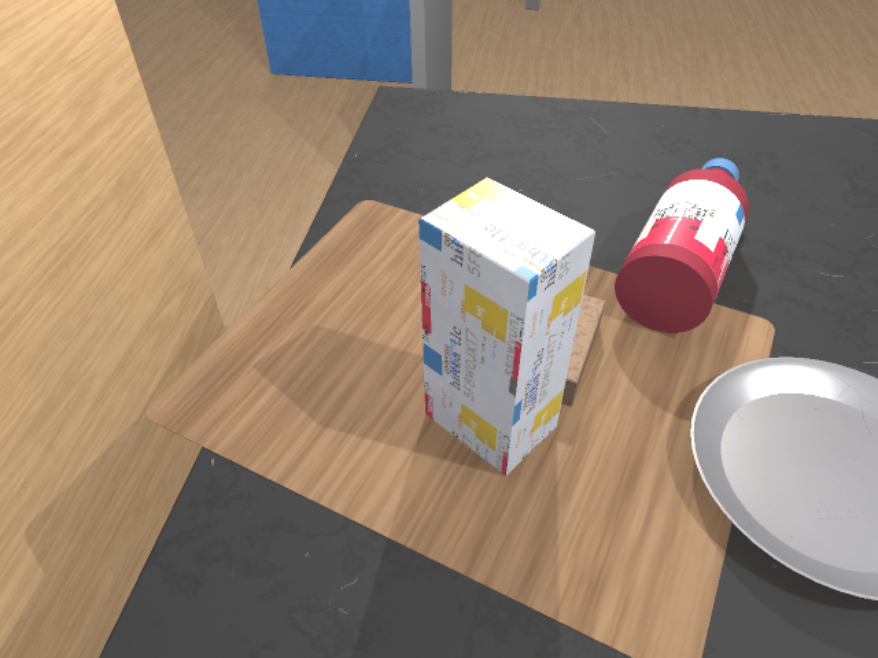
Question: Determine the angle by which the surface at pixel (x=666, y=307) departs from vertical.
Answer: 0°.

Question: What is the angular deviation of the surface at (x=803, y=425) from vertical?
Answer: 90°.

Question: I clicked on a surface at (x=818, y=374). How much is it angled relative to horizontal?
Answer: 32°.

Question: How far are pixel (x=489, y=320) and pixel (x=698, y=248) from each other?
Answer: 19.5 centimetres.

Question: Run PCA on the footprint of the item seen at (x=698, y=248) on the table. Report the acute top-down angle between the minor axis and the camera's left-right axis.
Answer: 30°.

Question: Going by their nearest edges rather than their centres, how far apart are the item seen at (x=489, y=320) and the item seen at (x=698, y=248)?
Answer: 10.6 centimetres.

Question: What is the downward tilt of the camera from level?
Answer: 45°.

